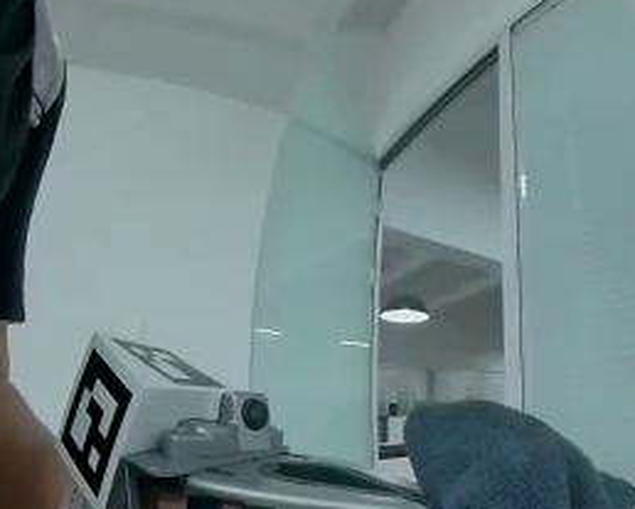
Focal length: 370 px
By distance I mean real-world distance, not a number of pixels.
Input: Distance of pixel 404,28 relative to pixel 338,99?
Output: Estimated: 0.55 m.
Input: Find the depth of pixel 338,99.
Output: 2.15 m from the camera.
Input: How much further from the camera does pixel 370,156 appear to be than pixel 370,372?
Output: Roughly 0.41 m.
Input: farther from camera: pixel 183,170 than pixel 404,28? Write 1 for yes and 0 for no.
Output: 0
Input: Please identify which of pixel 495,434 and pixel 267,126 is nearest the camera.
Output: Pixel 495,434, it seems.
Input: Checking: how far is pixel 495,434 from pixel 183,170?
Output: Best guess: 1.86 m.
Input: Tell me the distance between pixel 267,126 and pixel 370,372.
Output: Around 1.27 m.
